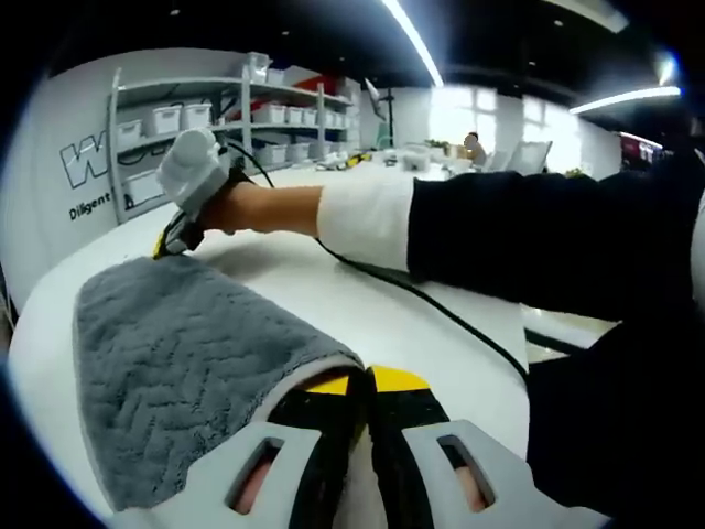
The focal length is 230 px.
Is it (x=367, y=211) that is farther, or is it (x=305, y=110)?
(x=305, y=110)

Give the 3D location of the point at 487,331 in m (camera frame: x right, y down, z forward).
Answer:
(0.098, 0.050, 0.152)

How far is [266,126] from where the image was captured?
2316mm

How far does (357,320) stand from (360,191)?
0.122 metres

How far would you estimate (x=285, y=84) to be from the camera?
2.955 meters

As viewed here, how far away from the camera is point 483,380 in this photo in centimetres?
11.5

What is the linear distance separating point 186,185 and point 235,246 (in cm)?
13.6

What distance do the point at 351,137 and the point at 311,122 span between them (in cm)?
167.7

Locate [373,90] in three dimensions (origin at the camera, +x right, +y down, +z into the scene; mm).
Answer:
(154, -1558, 1675)

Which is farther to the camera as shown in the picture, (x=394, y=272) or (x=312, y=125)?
(x=312, y=125)

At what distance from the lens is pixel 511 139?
371.5 centimetres

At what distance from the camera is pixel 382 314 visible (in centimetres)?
17.7

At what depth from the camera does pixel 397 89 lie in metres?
4.379

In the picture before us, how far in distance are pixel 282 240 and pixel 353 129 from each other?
5.046 m

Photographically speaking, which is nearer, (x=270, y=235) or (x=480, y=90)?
(x=270, y=235)

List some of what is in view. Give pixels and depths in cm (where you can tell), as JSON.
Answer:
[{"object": "grey towel", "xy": [177, 365]}, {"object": "white table", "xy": [419, 309], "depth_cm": 18.1}]

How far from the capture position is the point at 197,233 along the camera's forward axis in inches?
8.60

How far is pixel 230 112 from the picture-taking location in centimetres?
227.7
